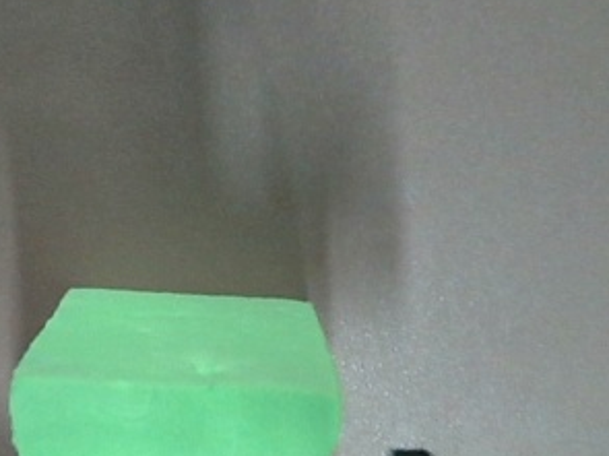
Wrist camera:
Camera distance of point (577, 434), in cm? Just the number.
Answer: 21.3
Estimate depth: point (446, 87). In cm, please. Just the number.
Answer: 19.4
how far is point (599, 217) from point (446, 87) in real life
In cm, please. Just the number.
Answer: 5.0
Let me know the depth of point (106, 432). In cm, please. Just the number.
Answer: 12.9
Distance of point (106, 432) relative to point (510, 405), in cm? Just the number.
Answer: 11.6
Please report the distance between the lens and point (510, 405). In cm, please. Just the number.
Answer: 20.9
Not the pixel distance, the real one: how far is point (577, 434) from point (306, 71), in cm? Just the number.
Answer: 11.4
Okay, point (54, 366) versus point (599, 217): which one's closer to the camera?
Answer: point (54, 366)
